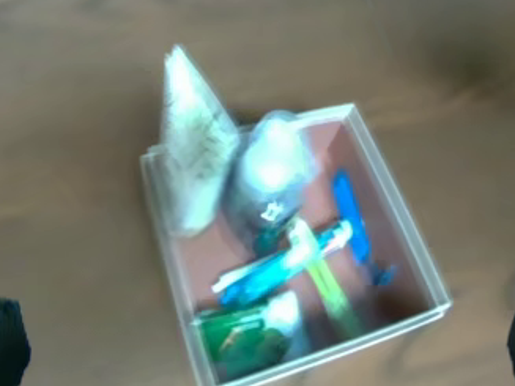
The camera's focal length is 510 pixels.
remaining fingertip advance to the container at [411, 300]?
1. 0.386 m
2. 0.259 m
2. 0.259 m
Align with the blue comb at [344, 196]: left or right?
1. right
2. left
1. right
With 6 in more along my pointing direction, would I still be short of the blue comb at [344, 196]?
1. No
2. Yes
2. Yes
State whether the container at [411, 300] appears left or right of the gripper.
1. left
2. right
2. right
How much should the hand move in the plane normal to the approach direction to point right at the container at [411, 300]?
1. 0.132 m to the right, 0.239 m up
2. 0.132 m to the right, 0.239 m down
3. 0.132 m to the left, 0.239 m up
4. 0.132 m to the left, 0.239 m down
2. 0.132 m to the right, 0.239 m down
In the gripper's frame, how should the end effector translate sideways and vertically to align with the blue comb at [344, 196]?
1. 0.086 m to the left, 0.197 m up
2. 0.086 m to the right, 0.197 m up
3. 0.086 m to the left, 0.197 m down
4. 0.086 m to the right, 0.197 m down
4. 0.086 m to the right, 0.197 m down
